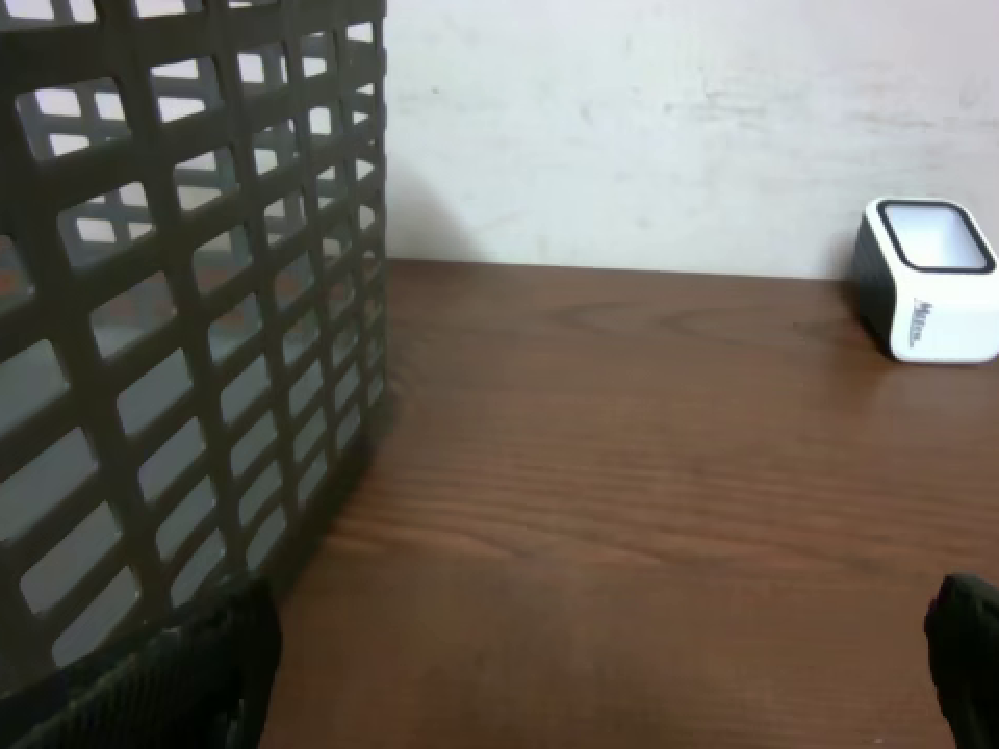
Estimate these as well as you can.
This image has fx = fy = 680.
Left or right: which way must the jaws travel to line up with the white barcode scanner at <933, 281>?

right

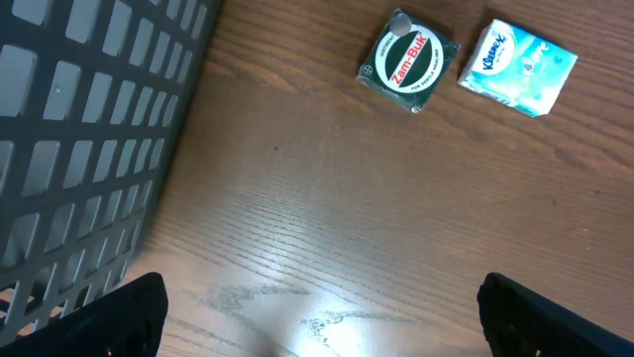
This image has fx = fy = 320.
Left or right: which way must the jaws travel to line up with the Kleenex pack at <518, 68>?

right

